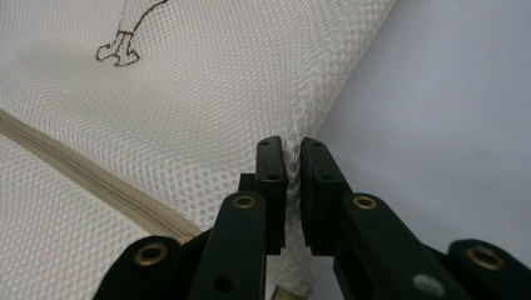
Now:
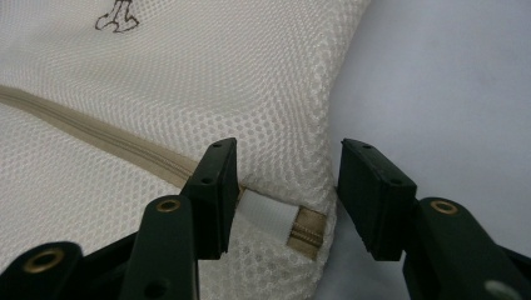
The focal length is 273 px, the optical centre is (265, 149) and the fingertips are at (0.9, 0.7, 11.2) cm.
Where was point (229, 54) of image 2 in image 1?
[224, 98]
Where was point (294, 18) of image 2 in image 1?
[286, 62]
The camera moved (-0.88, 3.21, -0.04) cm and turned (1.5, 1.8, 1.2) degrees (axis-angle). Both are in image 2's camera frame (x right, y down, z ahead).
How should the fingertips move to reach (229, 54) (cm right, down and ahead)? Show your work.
In image 1: (224, 98)
Lens distortion: small
Corrected for the turn = (224, 98) rotated by (-1.5, -1.8, -1.2) degrees = (214, 106)
Parallax in y = 106 - 54 = 52 px
Pixels from centre = 106 - 149 = -43 px
Depth = (focal length * move down - pixels from centre * move ahead) / parallax = (273 * 3.21 - (-43) * (-0.04)) / 52 = (876.33 - 1.72) / 52 = 874.61 / 52 = 16.8 cm
Right of the camera = (x - centre x) * depth / focal length = (229 - 265) * 16.8 / 273 = -2.2 cm
Down from the camera = (y - centre y) * depth / focal length = (54 - 149) * 16.8 / 273 = -5.8 cm
From the fingertips = (right, down, depth) - fingertips = (-2.2, -5.8, 16.8) - (0.9, 0.7, 11.2) = (-3.1, -6.5, 5.6) cm
Is that point where the fingertips would close? no
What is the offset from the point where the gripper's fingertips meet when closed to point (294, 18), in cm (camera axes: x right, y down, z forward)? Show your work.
In image 1: (286, 62)
Lens distortion: small
Corrected for the turn = (286, 62) rotated by (-1.5, -1.8, -1.2) degrees = (276, 70)
Parallax in y = 70 - 18 = 52 px
Pixels from centre = 70 - 149 = -79 px
Depth = (focal length * move down - pixels from centre * move ahead) / parallax = (273 * 3.21 - (-79) * (-0.04)) / 52 = (876.33 - 3.16) / 52 = 873.17 / 52 = 16.8 cm
Right of the camera: about 1.9 cm
Down from the camera: about -8.2 cm
From the fingertips = (right, down, depth) - fingertips = (1.9, -8.2, 16.8) - (0.9, 0.7, 11.2) = (1.0, -8.9, 5.6) cm
Is that point where the fingertips would close? no
